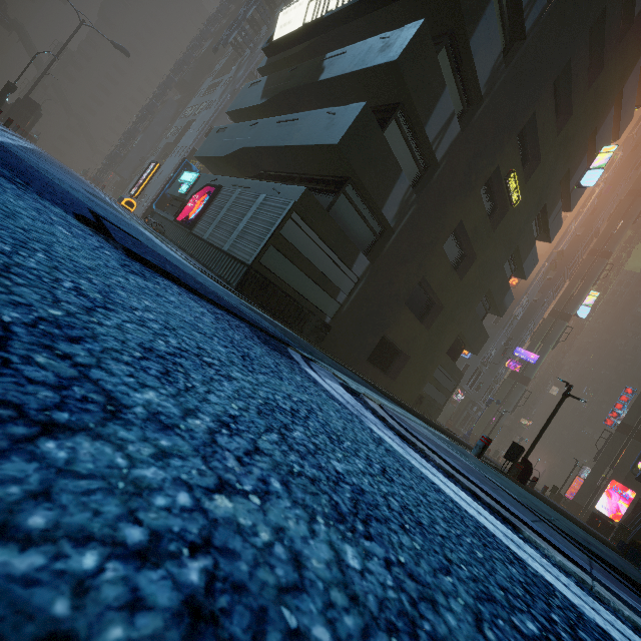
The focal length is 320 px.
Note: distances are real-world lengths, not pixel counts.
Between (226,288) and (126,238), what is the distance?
4113mm

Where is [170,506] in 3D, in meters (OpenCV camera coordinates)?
(-0.22, 0.27, 0.47)

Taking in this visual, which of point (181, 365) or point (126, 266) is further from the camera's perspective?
point (126, 266)

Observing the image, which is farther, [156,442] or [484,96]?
[484,96]

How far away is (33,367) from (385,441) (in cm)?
196

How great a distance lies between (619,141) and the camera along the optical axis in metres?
32.1

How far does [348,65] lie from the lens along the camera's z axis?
10875 mm

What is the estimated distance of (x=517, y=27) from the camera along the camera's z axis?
39.5 ft

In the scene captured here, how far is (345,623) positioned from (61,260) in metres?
1.49

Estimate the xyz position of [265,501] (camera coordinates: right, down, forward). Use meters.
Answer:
(-0.11, 0.36, 0.64)

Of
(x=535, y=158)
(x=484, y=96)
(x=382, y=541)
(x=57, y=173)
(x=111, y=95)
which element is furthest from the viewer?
(x=111, y=95)

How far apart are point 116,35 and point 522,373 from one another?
106 m

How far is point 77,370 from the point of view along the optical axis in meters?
0.64

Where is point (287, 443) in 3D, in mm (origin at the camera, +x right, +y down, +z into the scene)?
(-101, 382, 998)

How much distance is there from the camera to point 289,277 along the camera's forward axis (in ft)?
32.3

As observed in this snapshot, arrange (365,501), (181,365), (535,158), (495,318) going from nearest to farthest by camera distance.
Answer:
(365,501), (181,365), (535,158), (495,318)

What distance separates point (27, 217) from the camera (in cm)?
157

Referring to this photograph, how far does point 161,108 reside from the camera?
4178 cm

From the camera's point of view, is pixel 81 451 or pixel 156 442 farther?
pixel 156 442

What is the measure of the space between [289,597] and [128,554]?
23cm

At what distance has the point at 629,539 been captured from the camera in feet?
49.9

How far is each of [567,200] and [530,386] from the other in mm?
50354

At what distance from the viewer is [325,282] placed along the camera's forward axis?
10688mm
